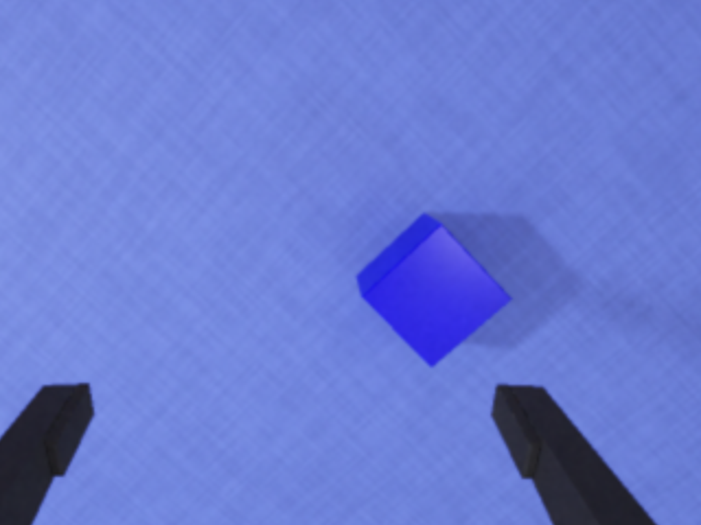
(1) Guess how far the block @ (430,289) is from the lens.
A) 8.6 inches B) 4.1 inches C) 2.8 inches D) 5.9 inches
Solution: A
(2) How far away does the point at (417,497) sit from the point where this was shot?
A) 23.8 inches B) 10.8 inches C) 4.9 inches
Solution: B
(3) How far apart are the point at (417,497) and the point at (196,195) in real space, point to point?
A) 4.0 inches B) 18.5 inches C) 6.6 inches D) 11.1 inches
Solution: C
